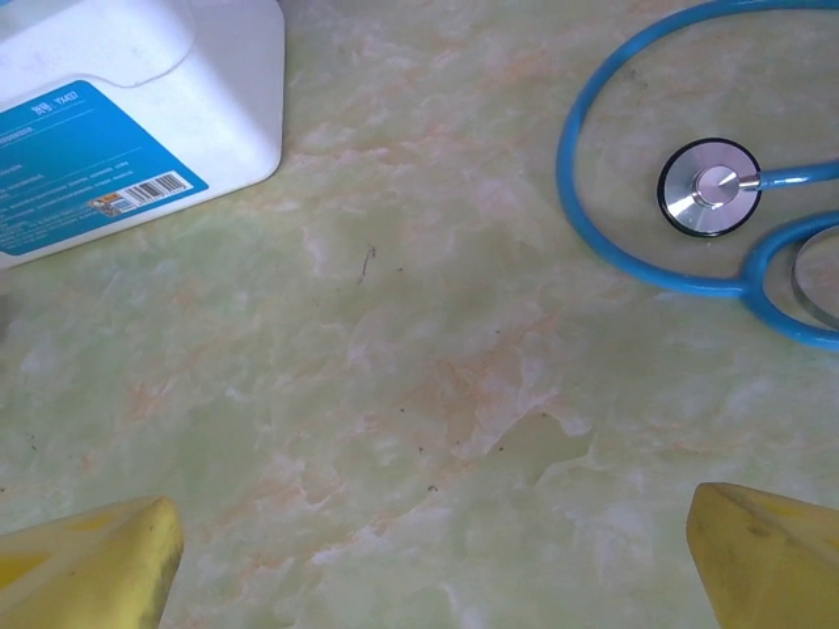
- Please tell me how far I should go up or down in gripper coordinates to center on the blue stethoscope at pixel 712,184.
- up by 1.2 in
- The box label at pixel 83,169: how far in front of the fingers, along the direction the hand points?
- 10.2 in
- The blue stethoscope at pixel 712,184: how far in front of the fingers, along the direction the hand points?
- 6.6 in
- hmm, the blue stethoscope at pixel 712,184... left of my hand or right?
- right
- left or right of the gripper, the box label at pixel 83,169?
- left
